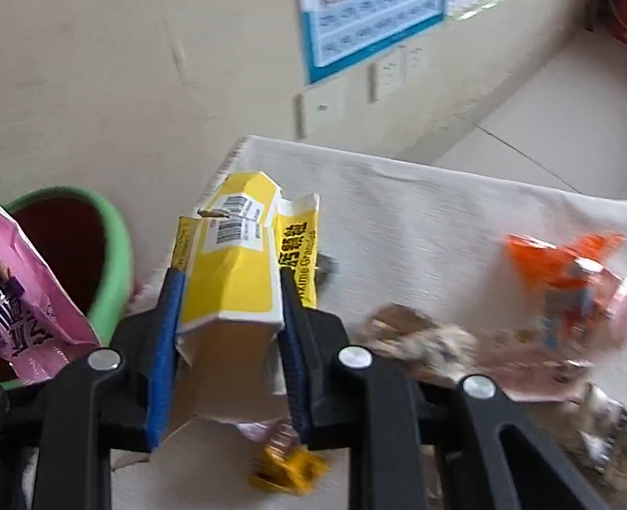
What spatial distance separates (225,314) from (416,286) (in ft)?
0.87

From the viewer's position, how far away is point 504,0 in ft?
2.91

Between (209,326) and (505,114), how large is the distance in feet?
4.40

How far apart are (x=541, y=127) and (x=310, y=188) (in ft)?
3.61

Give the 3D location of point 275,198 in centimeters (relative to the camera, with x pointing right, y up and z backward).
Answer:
(-1.6, 2.3, -16.7)

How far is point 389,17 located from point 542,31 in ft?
3.19

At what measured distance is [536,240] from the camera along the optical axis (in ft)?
1.16

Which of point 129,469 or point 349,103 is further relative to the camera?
point 349,103

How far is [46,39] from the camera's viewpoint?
318 millimetres

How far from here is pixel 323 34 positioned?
56.9cm

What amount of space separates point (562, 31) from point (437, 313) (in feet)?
5.65

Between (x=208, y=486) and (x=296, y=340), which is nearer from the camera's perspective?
(x=296, y=340)

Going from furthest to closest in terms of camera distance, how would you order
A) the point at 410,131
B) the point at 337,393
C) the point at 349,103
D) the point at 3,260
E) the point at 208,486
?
the point at 410,131 → the point at 349,103 → the point at 208,486 → the point at 3,260 → the point at 337,393

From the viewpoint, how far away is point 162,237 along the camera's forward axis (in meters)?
0.61

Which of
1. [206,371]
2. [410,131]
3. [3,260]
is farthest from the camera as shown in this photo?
[410,131]

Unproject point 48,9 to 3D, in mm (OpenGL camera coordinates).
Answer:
(-259, 240, -297)

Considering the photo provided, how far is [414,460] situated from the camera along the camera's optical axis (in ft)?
0.19

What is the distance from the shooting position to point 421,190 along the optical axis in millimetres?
397

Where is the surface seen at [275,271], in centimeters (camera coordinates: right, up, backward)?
(-1.0, -0.4, -11.4)

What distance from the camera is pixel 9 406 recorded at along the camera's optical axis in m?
0.06

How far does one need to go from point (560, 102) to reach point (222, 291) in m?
1.53

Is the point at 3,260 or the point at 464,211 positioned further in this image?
the point at 464,211

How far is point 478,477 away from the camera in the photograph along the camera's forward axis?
5.8cm
